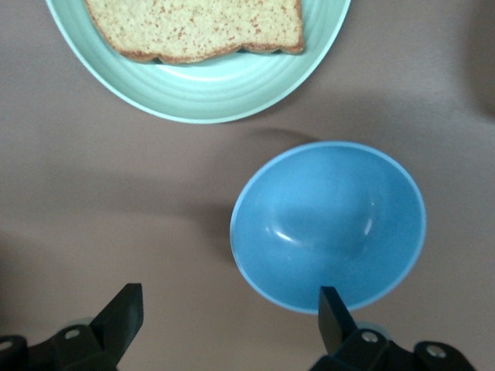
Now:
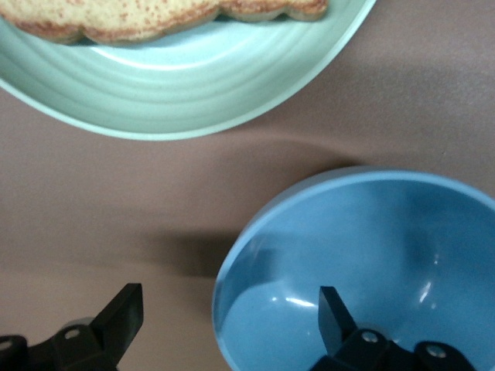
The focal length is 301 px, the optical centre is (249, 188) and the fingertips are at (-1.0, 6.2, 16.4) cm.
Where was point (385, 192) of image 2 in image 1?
[331, 154]
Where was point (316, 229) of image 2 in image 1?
[291, 180]
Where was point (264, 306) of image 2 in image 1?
[260, 238]
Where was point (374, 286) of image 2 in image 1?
[335, 225]
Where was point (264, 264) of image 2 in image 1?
[260, 209]
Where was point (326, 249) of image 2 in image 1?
[300, 196]
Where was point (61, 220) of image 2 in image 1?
[122, 182]
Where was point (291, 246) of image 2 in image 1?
[276, 193]
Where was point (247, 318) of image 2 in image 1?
[252, 247]
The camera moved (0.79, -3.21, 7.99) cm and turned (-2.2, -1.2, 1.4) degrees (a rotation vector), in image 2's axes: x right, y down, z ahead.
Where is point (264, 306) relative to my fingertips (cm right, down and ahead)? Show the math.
Same point in image 1: (260, 238)
Lens distortion: small
With the camera's turn undone = (260, 238) rotated by (2.2, 1.2, -1.4) degrees = (267, 226)
Disparity in y = 226 - 306 = -80 px
Pixels from centre = 226 - 188 = 38 px
Depth = (focal length · move down - pixels from centre · move ahead) / disparity = (301 · (-3.21) - 38 · 7.99) / (-80) = (-966.21 - 303.62) / (-80) = -1269.83 / (-80) = 15.9 cm
Right of the camera = (x - centre x) · depth / focal length = (264 - 249) · 15.9 / 301 = 0.8 cm
Down from the camera = (y - centre y) · depth / focal length = (306 - 188) · 15.9 / 301 = 6.2 cm
Offset = (right, down, depth) - fingertips = (0.8, 6.2, 15.9) - (-1.0, 6.2, 16.4) = (1.8, 0.0, -0.5) cm
Between the fingers? yes
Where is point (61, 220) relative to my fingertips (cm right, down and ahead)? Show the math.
Same point in image 1: (122, 182)
Lens distortion: small
With the camera's turn undone = (122, 182) rotated by (2.2, 1.2, -1.4) degrees = (129, 174)
Disparity in x = 129 - 61 = 68 px
Pixels from centre = 129 - 249 = -120 px
Depth = (focal length · move right - pixels from centre · move ahead) / disparity = (301 · 0.79 - (-120) · 7.99) / 68 = (237.79 - (-958.8)) / 68 = 1196.59 / 68 = 17.6 cm
Right of the camera ≈ -11.2 cm
Down from the camera ≈ 1.9 cm
Offset = (right, down, depth) - fingertips = (-11.2, 1.9, 17.6) - (-1.0, 6.2, 16.4) = (-10.2, -4.3, 1.2) cm
Between the fingers? no
